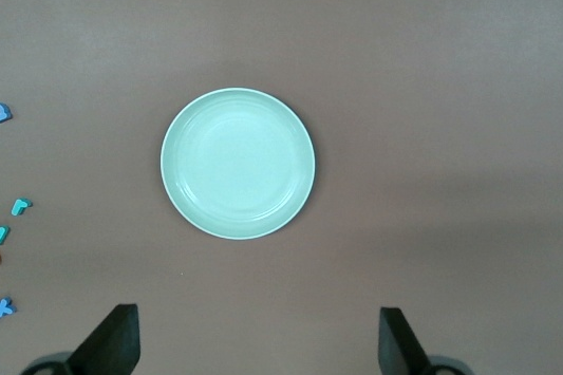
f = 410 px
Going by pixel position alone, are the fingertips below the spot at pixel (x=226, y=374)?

No.

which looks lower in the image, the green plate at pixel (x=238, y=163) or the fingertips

In the image, the fingertips appear lower than the green plate at pixel (x=238, y=163).

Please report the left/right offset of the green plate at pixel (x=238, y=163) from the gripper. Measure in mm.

55 millimeters left or so.

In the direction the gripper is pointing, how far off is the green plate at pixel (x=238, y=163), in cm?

Approximately 38.8 centimeters.

